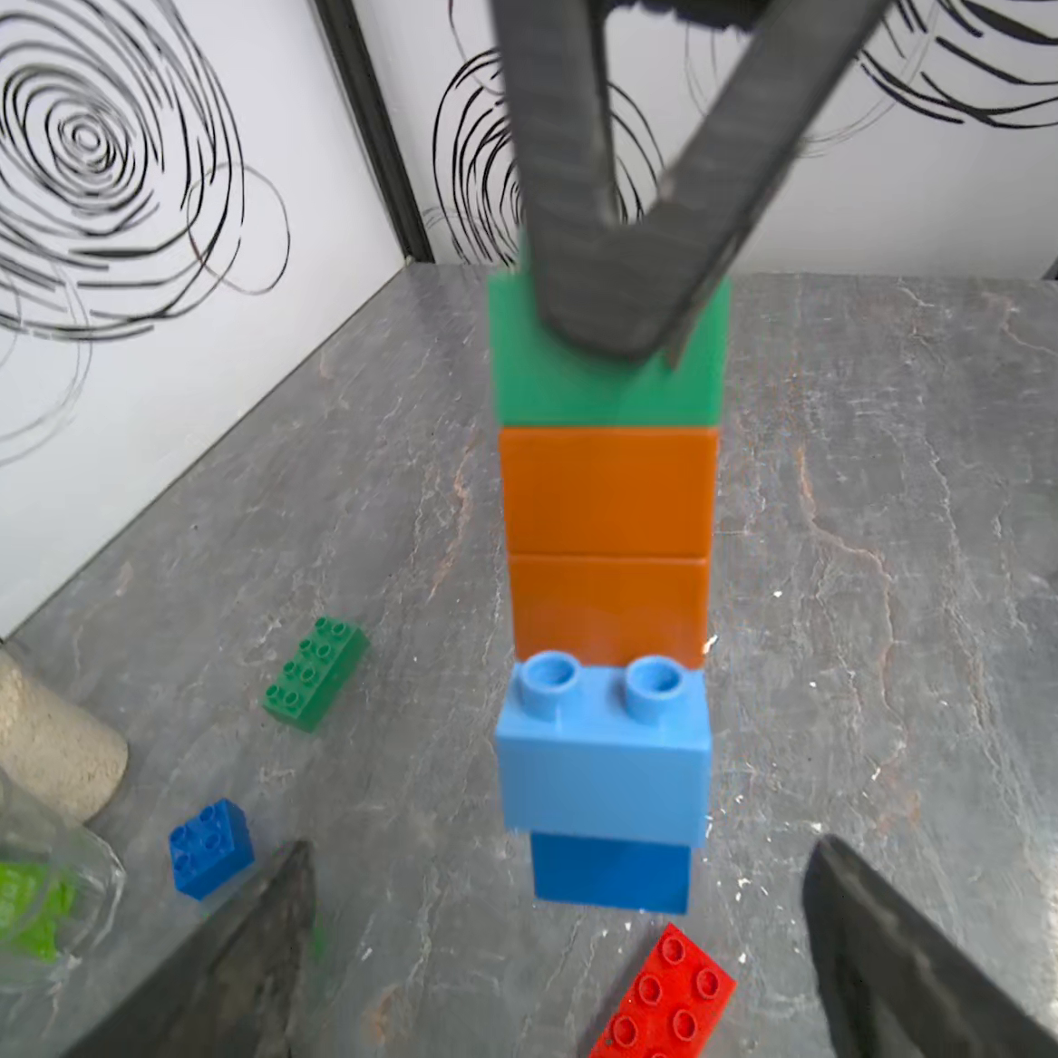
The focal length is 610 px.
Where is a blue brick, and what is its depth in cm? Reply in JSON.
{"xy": [601, 734], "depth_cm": 8.8}
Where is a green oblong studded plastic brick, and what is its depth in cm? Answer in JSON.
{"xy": [317, 670], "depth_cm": 37.9}
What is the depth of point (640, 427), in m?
0.086
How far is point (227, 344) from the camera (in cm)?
65.3
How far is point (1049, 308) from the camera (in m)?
0.486
